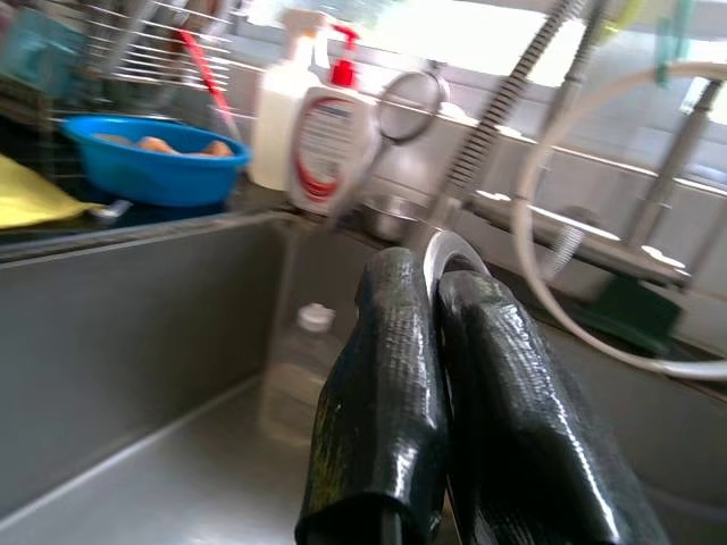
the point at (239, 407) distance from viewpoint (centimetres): 53.0
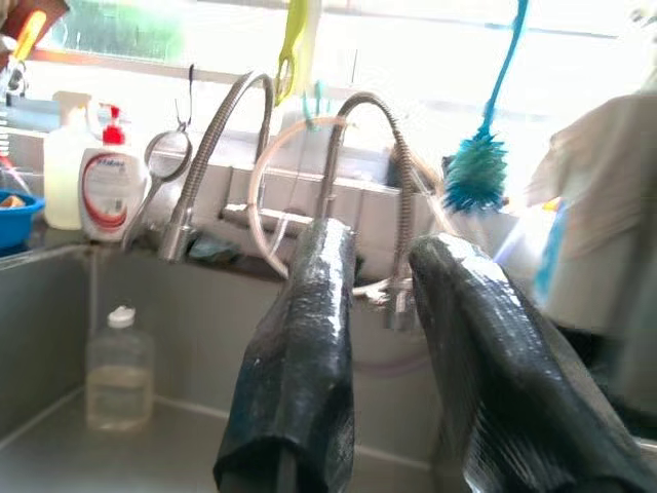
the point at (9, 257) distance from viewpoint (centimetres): 46.7
